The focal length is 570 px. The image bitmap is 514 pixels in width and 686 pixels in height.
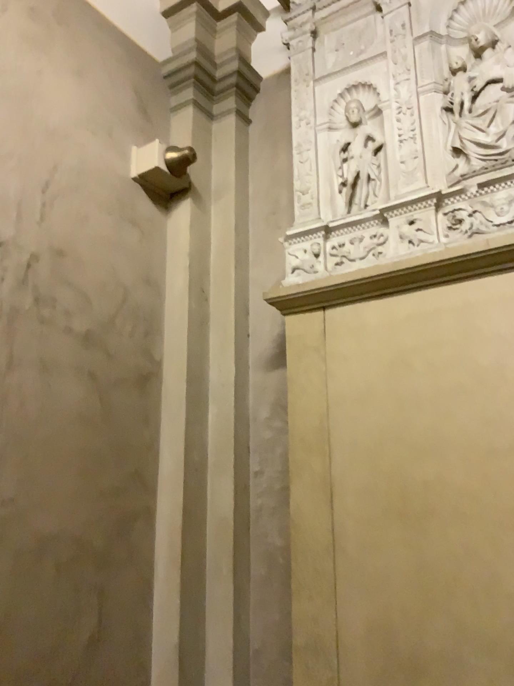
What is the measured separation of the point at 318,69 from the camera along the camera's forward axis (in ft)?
10.7

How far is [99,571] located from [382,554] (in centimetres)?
128

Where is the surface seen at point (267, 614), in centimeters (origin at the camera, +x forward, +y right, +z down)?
(292, 5, 138)

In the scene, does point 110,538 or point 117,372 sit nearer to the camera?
point 110,538

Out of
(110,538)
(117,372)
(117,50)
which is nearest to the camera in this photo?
(110,538)

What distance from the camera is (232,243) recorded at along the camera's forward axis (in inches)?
134

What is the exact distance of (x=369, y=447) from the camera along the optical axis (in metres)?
2.56

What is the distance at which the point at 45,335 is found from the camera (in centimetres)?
257

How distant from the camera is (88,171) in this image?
2955 mm

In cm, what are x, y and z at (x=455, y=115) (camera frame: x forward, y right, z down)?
(272, 93, -107)

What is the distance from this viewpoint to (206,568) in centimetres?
290

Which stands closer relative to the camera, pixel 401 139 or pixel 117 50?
pixel 401 139

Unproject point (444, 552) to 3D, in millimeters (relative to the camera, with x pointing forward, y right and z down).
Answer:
(2287, 741, 838)

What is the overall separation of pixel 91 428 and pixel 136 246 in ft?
3.46

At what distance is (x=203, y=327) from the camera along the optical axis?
3219mm

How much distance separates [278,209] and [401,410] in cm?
155

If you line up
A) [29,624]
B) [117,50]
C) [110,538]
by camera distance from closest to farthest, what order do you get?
[29,624] < [110,538] < [117,50]

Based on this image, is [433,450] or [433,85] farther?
[433,85]

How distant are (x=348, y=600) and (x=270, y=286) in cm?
157

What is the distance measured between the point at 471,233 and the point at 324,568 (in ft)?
5.27

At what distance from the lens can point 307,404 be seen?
9.02 ft

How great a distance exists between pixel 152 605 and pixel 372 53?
10.1 ft

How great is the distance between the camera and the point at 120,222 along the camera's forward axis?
3104mm
